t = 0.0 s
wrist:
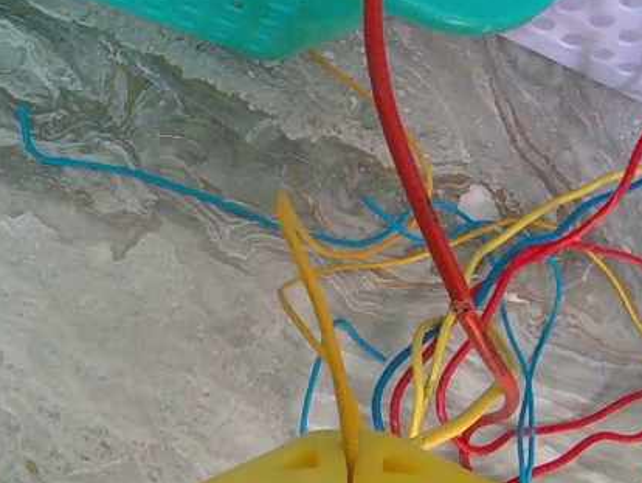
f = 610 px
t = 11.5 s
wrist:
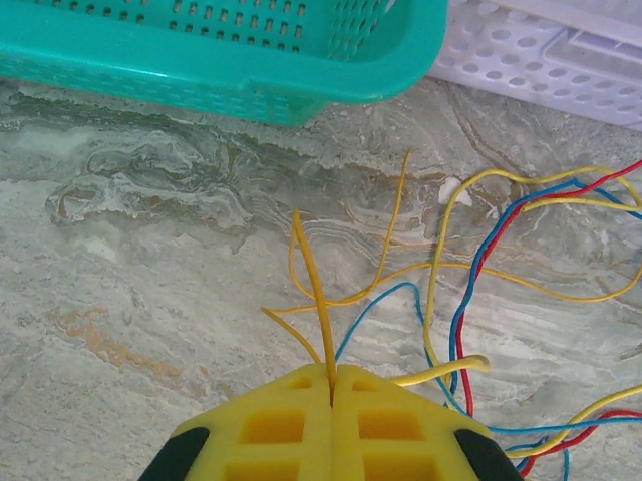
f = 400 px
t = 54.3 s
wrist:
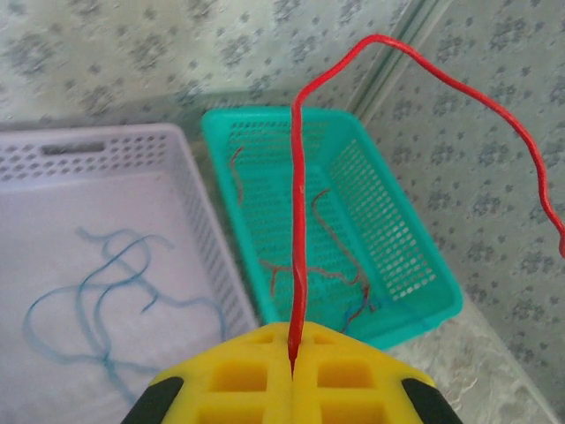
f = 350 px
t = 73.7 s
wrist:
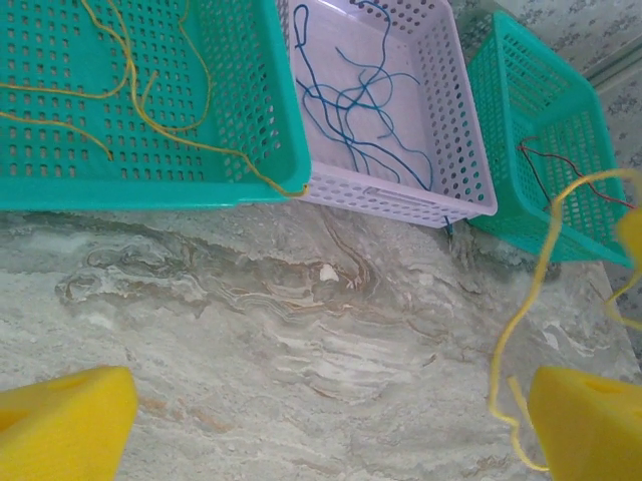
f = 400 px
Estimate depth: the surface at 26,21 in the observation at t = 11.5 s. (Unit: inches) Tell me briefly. That's 4.3 inches.
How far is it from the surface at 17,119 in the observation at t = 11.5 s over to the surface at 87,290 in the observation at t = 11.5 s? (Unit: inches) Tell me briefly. It comes to 3.9 inches.
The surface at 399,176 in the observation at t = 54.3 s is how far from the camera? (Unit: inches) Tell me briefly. Maybe 27.9 inches.
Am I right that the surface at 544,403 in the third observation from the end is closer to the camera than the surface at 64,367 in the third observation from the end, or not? no
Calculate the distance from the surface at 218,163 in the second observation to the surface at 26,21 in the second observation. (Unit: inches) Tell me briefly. My estimate is 4.5 inches.
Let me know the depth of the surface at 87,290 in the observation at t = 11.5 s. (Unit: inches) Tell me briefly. Looks like 7.8 inches.
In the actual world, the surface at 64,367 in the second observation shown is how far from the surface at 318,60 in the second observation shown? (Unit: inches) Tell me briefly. ~7.3 inches
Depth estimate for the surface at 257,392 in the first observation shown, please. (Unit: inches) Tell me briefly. About 7.7 inches from the camera.
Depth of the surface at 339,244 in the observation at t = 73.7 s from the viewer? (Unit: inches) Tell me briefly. Its depth is about 16.3 inches.
